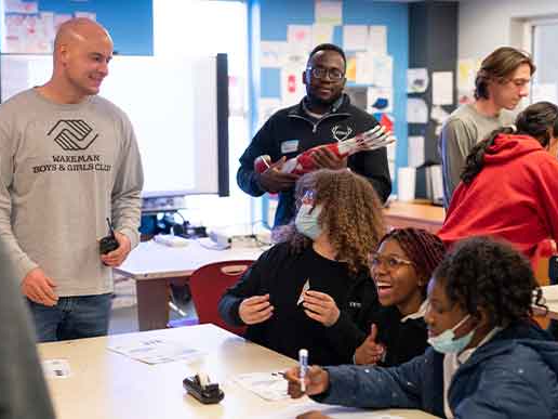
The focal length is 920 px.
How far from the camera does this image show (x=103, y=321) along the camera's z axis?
3.04 meters

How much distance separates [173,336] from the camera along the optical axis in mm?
2859

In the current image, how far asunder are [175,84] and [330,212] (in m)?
2.77

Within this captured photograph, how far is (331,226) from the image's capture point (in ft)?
8.99

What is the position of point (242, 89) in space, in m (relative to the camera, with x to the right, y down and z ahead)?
(-0.28, -0.94, 7.21)

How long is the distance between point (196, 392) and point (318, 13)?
5582 mm

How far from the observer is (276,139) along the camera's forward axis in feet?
12.5

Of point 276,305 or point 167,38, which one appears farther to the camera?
point 167,38

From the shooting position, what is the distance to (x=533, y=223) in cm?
319

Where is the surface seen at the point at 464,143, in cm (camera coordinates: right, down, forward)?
(82, -29, 408)

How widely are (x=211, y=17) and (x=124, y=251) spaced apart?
425 cm

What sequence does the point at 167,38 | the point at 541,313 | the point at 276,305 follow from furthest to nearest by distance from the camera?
the point at 167,38
the point at 276,305
the point at 541,313

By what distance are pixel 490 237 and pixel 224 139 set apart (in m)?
3.36

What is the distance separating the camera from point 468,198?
130 inches

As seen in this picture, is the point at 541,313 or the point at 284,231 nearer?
the point at 541,313

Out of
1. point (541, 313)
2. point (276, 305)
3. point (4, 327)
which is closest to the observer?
point (4, 327)

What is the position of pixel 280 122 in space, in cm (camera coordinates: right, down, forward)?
(1, -36, 381)

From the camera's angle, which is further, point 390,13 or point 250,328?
point 390,13

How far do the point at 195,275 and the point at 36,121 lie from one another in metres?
0.85

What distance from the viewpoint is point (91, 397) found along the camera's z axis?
2227mm

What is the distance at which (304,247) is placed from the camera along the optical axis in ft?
9.15

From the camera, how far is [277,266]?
9.22 feet

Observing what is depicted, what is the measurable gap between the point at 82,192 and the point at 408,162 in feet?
17.3
